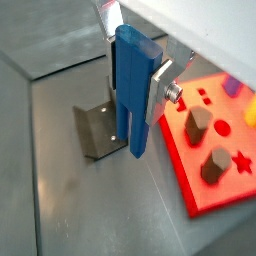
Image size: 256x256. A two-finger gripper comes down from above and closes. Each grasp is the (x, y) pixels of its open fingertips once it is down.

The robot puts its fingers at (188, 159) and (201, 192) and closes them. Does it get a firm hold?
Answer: No

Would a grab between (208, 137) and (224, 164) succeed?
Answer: No

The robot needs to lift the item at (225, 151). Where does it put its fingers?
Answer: [[200, 154], [227, 183]]

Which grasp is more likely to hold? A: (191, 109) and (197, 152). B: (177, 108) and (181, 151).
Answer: A

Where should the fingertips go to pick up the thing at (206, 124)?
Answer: [[180, 117], [210, 136]]

